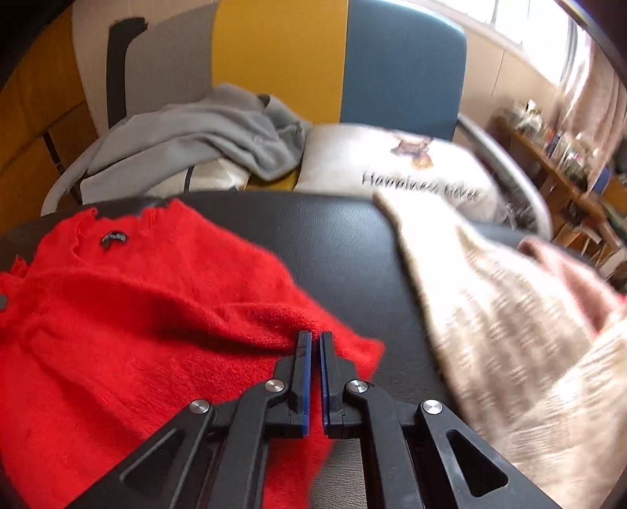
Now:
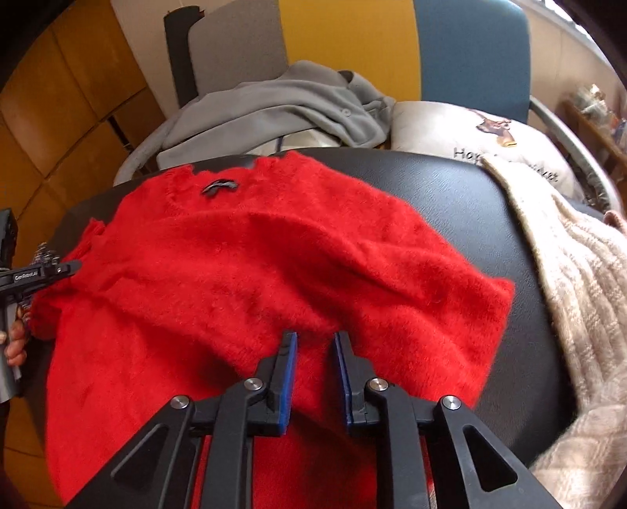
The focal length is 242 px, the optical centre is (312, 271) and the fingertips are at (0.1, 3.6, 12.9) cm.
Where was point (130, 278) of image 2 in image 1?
[45, 331]
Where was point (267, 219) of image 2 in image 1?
[136, 291]
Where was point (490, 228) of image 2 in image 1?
[371, 272]
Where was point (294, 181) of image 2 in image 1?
[172, 237]
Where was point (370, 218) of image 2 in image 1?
[233, 278]
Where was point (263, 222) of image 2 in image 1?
[133, 294]
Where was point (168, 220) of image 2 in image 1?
[70, 279]
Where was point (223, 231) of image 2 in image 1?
[106, 298]
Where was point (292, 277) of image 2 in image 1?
[167, 343]
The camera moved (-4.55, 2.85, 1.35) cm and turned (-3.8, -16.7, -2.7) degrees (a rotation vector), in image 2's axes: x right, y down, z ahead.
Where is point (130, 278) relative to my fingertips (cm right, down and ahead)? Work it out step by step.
Same point in image 1: (45, 331)
Lens distortion: too large to triangulate
Depth ≈ 16.7 cm
Right of the camera ≈ -15.9 cm
Down from the camera ≈ 0.6 cm
From the fingertips = (right, down, depth) - fingertips = (-15.9, 0.6, 16.7) - (0.1, 3.6, 12.9) = (-16.0, -3.0, 3.8) cm
Is that point where the fingertips would close? no
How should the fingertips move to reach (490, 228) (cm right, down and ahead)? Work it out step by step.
Same point in image 1: (371, 272)
Lens distortion: too large to triangulate
Depth ≈ 15.7 cm
Right of the camera ≈ 14.7 cm
Down from the camera ≈ -3.6 cm
From the fingertips = (right, down, depth) - fingertips = (14.7, -3.6, 15.7) - (0.1, 3.6, 12.9) = (14.6, -7.2, 2.8) cm
Is that point where the fingertips would close? no
